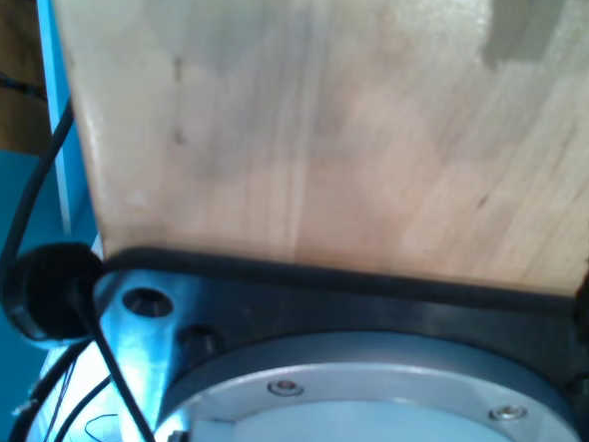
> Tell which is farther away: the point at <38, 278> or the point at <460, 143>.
point at <38, 278>
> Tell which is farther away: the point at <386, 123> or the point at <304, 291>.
point at <304, 291>
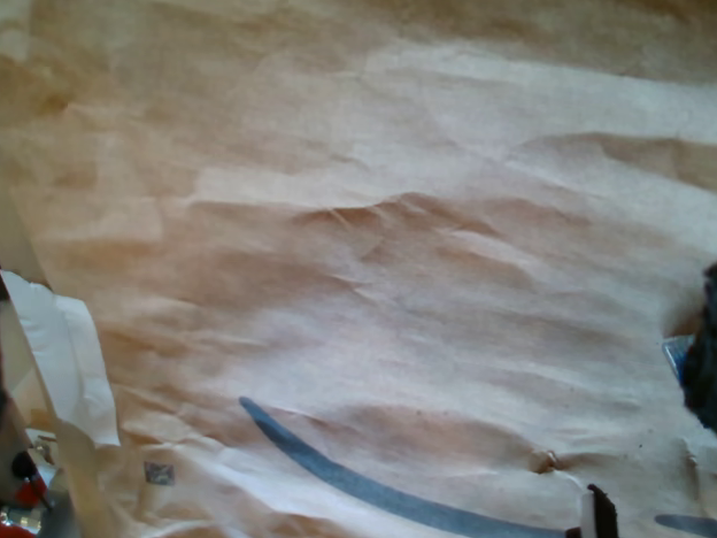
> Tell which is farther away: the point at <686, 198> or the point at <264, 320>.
point at <264, 320>
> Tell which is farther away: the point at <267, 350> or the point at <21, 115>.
point at <267, 350>
